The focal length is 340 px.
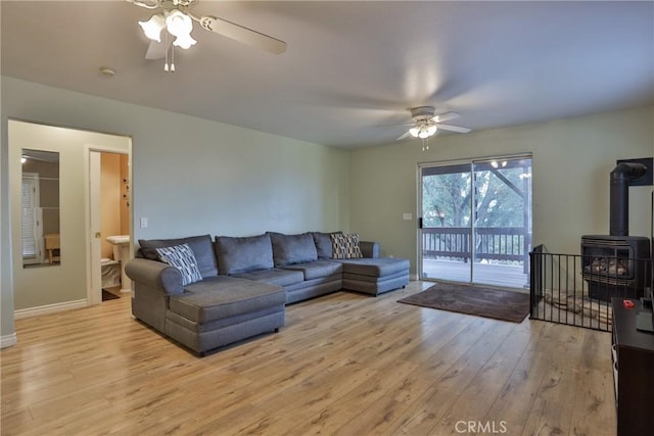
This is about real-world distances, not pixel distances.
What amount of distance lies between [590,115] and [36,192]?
7050mm

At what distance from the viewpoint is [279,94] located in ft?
11.8

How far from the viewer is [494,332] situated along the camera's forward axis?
11.1 ft

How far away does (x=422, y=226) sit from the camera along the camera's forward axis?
6070 mm

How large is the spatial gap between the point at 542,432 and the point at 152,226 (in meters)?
4.06

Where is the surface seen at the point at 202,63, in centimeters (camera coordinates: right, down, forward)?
(-105, -131, 286)

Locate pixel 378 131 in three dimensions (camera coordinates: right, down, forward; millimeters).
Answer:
(803, -1352, 5258)

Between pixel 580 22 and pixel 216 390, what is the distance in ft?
11.5

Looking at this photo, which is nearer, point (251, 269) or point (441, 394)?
point (441, 394)

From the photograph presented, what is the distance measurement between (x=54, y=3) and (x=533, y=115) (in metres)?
5.02

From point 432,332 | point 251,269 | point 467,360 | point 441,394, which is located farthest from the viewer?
point 251,269

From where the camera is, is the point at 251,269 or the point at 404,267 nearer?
the point at 251,269

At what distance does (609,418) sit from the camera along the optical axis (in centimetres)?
197

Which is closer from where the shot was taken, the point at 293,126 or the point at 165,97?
the point at 165,97

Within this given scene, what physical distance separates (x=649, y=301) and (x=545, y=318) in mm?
1292

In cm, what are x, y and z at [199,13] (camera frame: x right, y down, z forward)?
(-82, -131, 217)

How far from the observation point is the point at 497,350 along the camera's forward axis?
2947mm

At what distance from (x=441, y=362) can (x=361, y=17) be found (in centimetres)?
262

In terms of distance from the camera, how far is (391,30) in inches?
92.1

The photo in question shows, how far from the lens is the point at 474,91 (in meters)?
3.53

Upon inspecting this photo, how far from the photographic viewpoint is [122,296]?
494 centimetres

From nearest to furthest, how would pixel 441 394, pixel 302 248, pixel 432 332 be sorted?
pixel 441 394 → pixel 432 332 → pixel 302 248

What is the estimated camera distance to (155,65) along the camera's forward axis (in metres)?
2.88
